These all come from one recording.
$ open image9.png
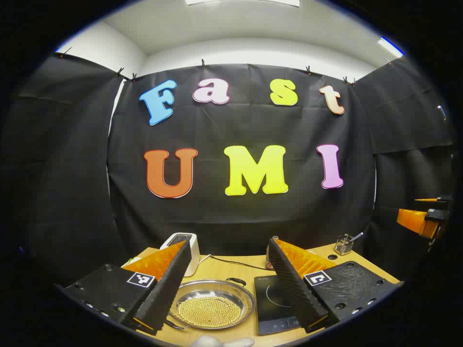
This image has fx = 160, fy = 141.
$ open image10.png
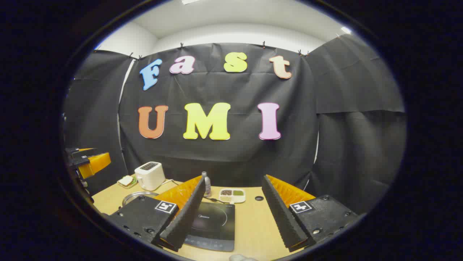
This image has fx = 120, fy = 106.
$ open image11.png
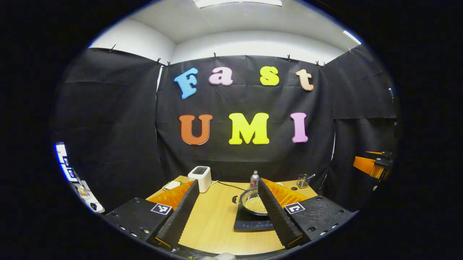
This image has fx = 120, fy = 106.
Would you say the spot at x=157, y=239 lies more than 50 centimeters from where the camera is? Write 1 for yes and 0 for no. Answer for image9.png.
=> 1
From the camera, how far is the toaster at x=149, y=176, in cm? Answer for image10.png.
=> 55
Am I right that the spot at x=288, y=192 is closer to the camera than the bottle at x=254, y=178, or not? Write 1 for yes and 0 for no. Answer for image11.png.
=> 1
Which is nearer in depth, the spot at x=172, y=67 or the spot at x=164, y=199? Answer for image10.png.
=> spot at x=164, y=199
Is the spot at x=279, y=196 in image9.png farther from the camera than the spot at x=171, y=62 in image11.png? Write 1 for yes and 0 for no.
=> 0
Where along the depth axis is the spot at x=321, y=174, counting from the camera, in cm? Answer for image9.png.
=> 75
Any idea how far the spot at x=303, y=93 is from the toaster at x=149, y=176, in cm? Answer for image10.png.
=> 138
